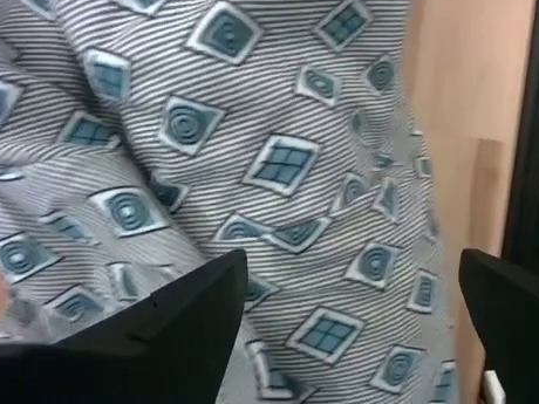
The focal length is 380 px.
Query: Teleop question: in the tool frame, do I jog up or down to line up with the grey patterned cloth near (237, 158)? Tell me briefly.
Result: The gripper should go up.
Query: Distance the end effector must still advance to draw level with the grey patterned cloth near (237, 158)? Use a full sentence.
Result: The along-axis distance from the fingertips to the grey patterned cloth near (237, 158) works out to 0.7 inches.
